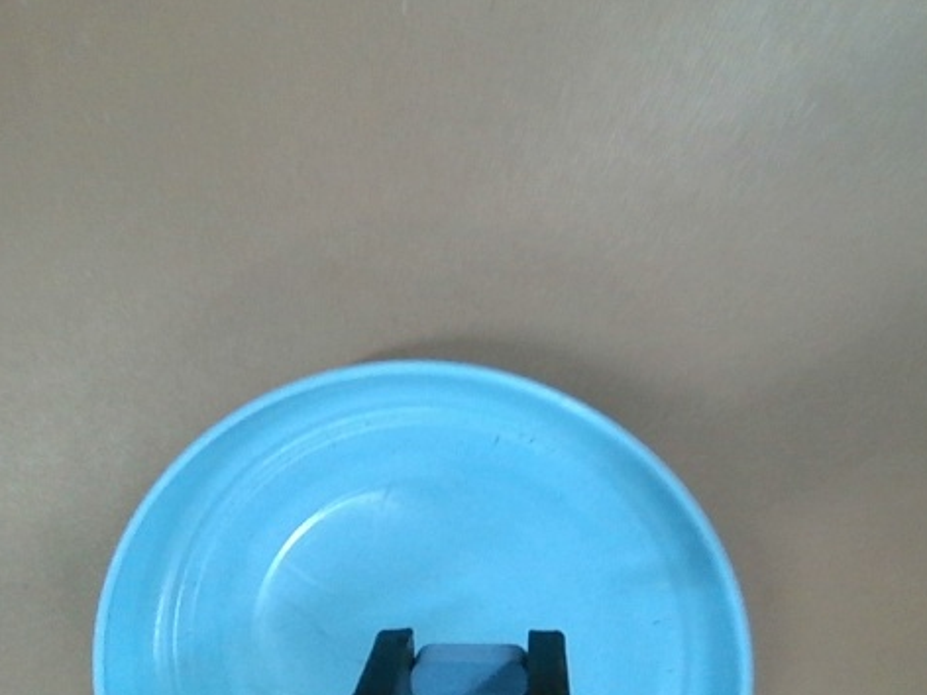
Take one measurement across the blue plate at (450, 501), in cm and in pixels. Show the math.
Actual size ≈ 17.9 cm
Opposite edges: (111, 568), (721, 550)
Size in the image = √((721 - 111)² + (568 - 550)²) = 610 px
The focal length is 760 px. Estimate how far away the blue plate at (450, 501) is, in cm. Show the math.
Distance from the camera = focal length · actual size / size in the image = 760 · 17.9 / 610 = 22.3 cm
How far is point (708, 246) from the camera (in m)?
0.235
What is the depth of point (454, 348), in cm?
24.1
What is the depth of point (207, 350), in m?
0.241
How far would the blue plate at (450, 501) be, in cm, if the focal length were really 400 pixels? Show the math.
Distance from the camera = focal length · actual size / size in the image = 400 · 17.9 / 610 = 11.7 cm
